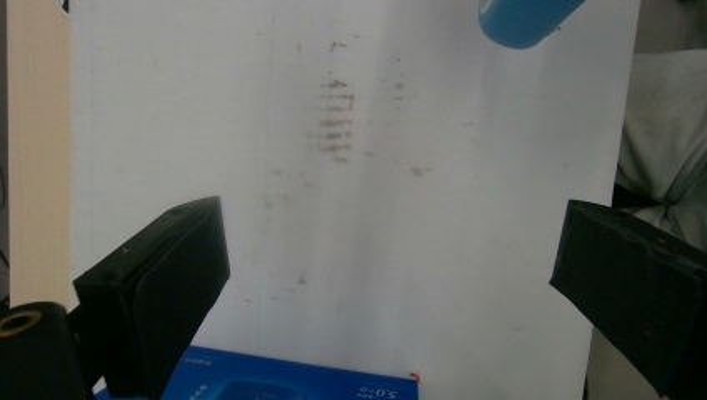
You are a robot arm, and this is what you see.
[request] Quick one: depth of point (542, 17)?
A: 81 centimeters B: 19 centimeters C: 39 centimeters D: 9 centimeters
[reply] B: 19 centimeters
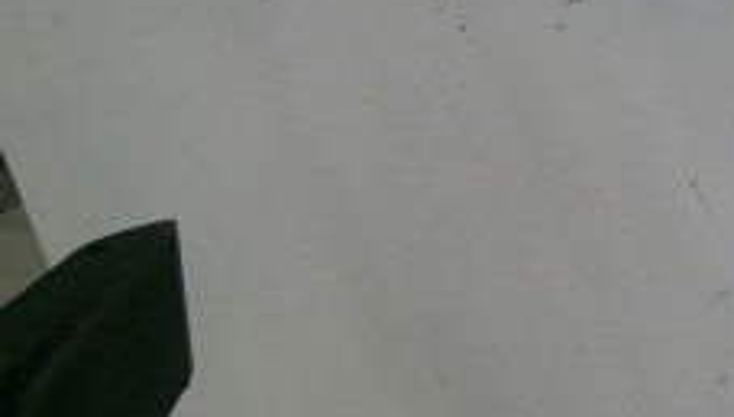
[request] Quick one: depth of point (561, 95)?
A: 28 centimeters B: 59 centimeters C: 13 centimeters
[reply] A: 28 centimeters
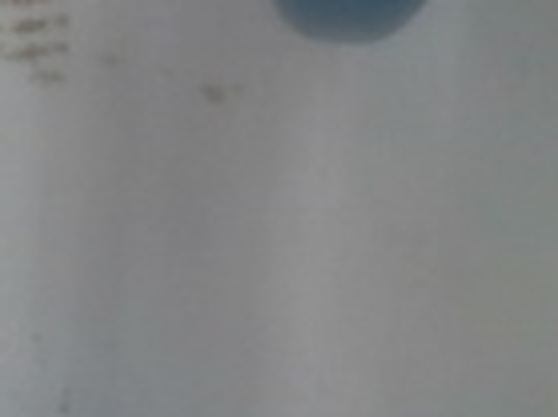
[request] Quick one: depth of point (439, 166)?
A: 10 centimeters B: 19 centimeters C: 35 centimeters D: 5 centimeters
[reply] C: 35 centimeters
